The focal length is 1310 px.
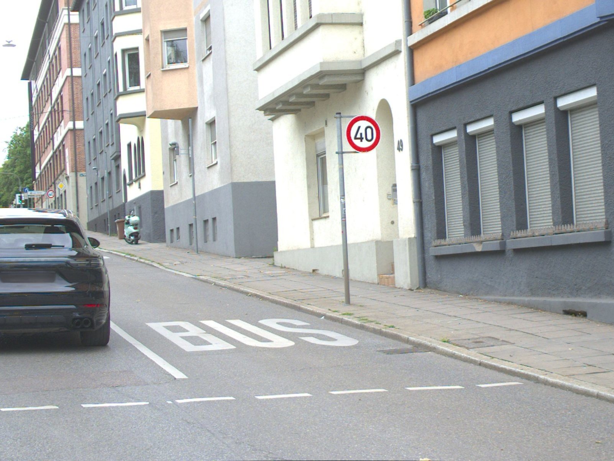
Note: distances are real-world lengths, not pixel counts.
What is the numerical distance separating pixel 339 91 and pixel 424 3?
12.9ft

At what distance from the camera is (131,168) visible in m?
65.6

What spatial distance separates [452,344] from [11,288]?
196 inches

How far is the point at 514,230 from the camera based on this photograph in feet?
62.4

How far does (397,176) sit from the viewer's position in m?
24.2

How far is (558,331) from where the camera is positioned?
15494 millimetres

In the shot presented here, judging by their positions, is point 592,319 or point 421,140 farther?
point 421,140

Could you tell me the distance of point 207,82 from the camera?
4153 centimetres

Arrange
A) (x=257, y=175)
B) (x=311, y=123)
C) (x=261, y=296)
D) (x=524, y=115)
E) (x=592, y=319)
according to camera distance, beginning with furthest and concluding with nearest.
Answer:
(x=257, y=175), (x=311, y=123), (x=261, y=296), (x=524, y=115), (x=592, y=319)

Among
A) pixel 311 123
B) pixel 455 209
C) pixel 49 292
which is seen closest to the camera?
pixel 49 292

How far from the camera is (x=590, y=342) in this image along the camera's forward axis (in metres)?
14.5

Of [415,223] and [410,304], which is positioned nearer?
[410,304]

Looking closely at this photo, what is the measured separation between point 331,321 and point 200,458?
1092cm

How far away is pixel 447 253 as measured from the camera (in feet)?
70.3

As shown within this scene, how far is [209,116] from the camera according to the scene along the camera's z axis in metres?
41.7

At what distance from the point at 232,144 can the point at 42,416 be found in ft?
91.7

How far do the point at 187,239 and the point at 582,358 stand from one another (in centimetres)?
3553

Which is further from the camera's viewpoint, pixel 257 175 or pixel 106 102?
pixel 106 102

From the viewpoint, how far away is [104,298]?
48.2 feet

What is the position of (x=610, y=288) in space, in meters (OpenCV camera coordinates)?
(3.72, 0.71, 16.06)

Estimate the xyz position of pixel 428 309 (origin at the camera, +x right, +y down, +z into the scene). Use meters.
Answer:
(1.77, 1.14, 19.11)

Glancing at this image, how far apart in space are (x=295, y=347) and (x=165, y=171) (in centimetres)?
3808

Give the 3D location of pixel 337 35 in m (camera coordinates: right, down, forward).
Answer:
(0.56, -3.60, 24.47)
